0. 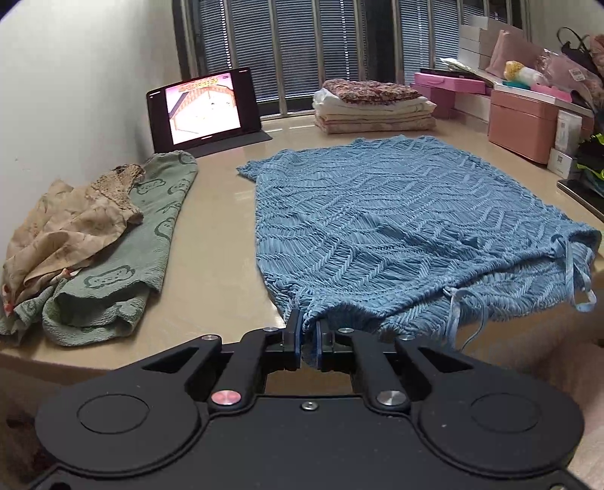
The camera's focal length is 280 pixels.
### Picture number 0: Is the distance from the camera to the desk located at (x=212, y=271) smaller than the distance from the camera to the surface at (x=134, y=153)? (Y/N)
Y.

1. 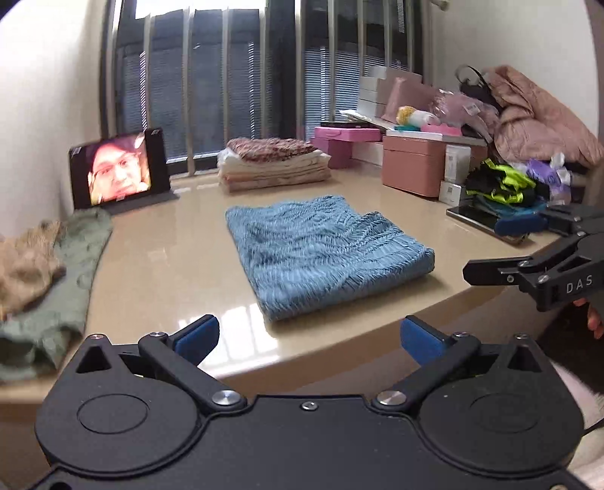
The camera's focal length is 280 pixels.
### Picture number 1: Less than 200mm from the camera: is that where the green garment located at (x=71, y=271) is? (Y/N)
N.

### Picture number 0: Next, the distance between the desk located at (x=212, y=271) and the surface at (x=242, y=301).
52mm.

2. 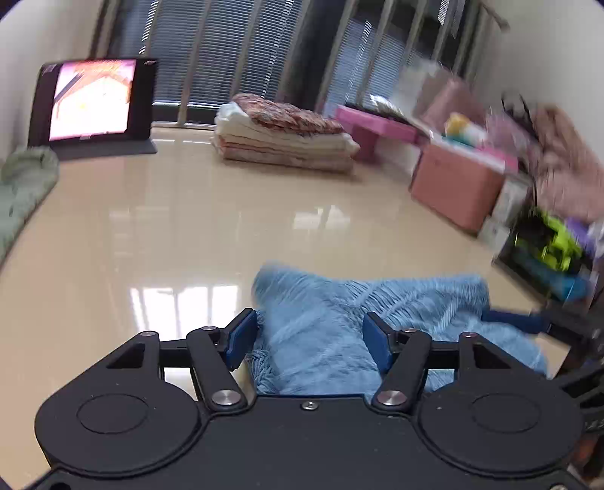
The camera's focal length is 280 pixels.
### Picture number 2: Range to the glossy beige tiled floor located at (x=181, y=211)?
272mm.

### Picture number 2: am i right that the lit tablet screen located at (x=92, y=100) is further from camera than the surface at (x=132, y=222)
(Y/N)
Y.

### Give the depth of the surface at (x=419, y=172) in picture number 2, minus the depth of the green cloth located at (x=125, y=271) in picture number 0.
304mm.

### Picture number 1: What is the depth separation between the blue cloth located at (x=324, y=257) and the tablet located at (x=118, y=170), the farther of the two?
326mm.

